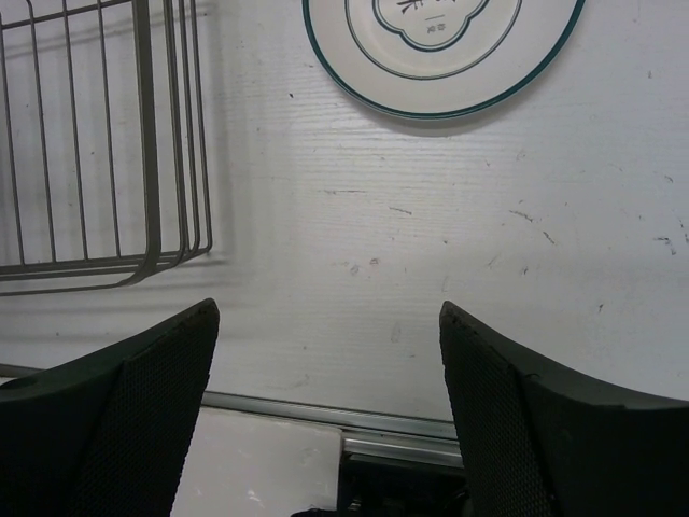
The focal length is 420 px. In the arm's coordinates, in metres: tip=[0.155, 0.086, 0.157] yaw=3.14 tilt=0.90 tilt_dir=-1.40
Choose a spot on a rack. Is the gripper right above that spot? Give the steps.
Rack: at (106, 204)
Spot straight below the gripper: (383, 288)
Error right in the image ≈ -0.229 m
Error up in the image ≈ 0.065 m
Image right, in the arm's axes = (cos(yaw), sin(yaw)) = (cos(3.14), sin(3.14)) = (-1.000, 0.002)
Image up, in the arm's axes = (-sin(yaw), cos(yaw)) = (-0.002, -1.000)
Move = error right × image right + error up × image up = -0.229 × (-1.000, 0.002) + 0.065 × (-0.002, -1.000) = (0.229, -0.065) m
Goal = tip + move = (0.155, 0.086) + (0.229, -0.065) = (0.384, 0.021) m
Length of the move = √(0.229² + (-0.065)²) = 0.238 m
Lined up (within 0.02 m)? 0.238 ≥ 0.02, so no
